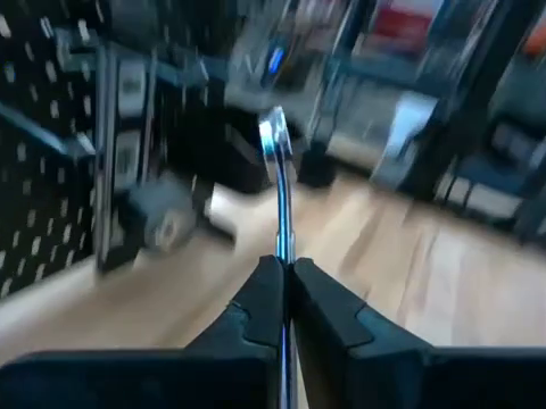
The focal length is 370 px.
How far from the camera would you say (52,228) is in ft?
0.922

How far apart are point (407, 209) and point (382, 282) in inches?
8.06

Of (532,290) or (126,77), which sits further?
(532,290)

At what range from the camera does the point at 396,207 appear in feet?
1.917

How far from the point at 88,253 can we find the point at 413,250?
0.385 m

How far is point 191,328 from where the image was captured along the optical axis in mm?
308

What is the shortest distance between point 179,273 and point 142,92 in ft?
0.580

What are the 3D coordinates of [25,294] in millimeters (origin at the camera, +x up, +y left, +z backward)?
(-77, 210, -299)

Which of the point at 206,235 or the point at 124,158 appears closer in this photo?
the point at 124,158

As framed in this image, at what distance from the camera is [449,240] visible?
20.83 inches

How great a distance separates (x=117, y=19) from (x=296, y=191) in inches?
14.61

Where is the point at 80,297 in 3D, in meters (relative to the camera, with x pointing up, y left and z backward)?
(-0.081, 0.168, -0.310)

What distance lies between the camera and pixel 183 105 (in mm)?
307

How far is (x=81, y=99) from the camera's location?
0.846 ft

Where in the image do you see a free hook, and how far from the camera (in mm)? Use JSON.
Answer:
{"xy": [13, 114], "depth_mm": 223}

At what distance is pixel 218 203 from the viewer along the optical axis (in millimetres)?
486

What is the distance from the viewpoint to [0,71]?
208mm

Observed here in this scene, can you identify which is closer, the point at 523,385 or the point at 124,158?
the point at 523,385
